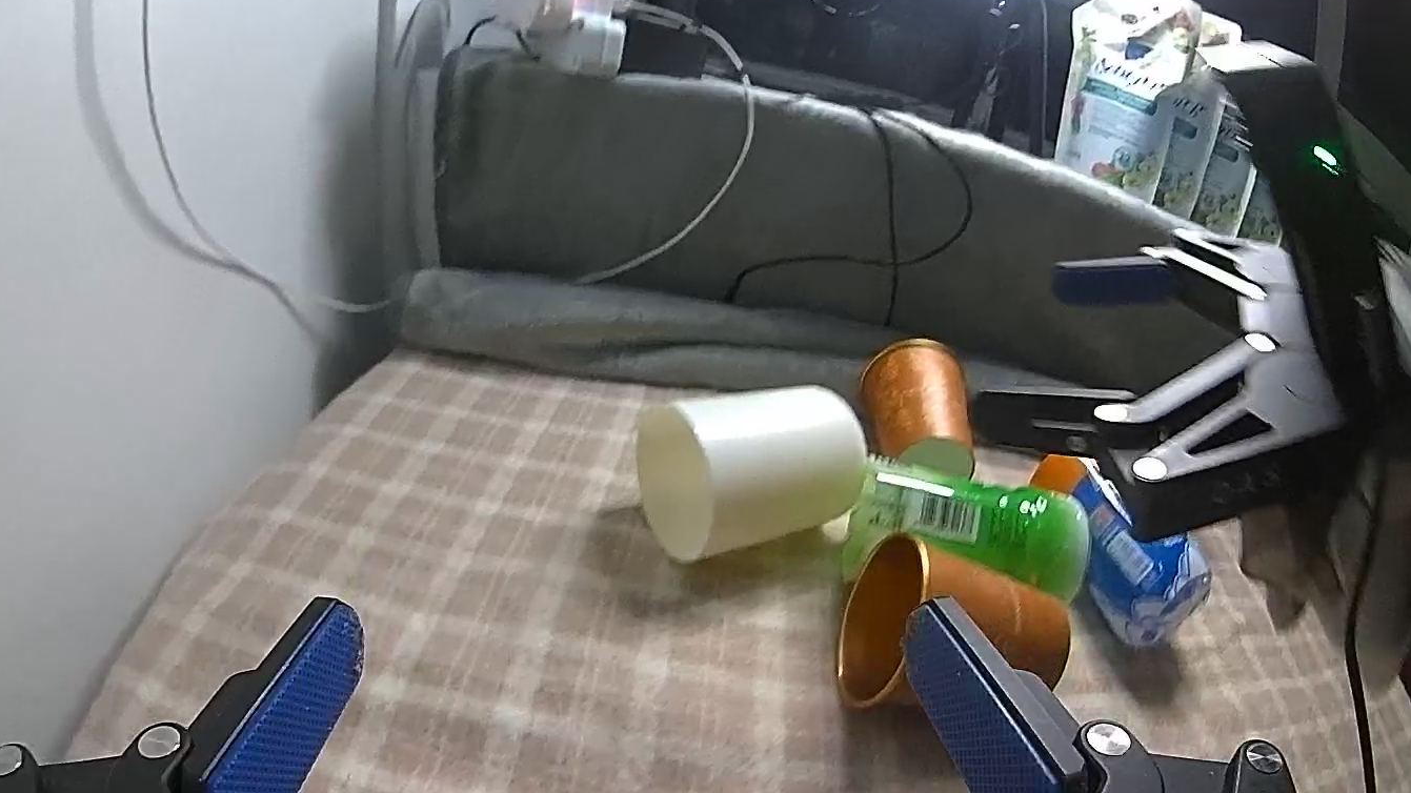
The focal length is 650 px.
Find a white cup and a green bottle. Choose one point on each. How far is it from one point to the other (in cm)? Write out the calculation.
White cup: pixel (754, 468), depth ≈ 26.8 cm
Green bottle: pixel (1029, 534), depth ≈ 25.0 cm
Gap in the image plane ≈ 13.1 cm
Depth gap = 26.8 - 25.0 = 1.8 cm
Straight-line distance = √(gap in the image plane² + depth gap²) = √(13.1² + 1.8²) = 13.2 cm
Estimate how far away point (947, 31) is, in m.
0.933
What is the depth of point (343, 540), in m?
0.280
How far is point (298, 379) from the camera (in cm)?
40.9
